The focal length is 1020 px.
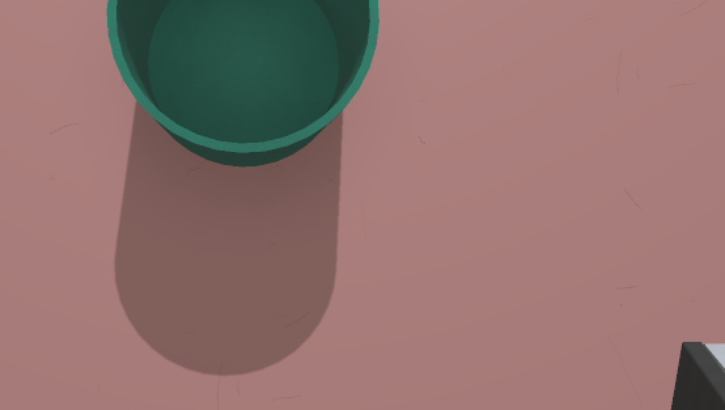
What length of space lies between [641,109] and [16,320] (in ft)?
0.944

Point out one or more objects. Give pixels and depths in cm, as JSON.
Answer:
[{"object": "mug", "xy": [242, 25], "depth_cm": 43.7}]

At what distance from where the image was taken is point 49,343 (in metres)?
0.431

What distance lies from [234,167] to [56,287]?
3.62 inches

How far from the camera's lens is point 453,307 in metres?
0.451

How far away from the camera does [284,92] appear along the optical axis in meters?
0.439

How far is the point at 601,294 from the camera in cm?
45.9

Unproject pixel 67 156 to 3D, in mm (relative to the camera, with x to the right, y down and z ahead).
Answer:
(-126, -21, 432)

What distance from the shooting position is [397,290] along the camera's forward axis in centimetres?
44.9

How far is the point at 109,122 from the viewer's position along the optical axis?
17.11 inches

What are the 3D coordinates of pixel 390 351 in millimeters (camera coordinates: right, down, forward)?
(12, 64, 448)

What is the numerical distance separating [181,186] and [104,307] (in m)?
0.061

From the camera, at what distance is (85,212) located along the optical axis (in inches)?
17.05

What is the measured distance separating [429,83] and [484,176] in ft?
0.155

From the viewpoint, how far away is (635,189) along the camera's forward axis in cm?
46.1
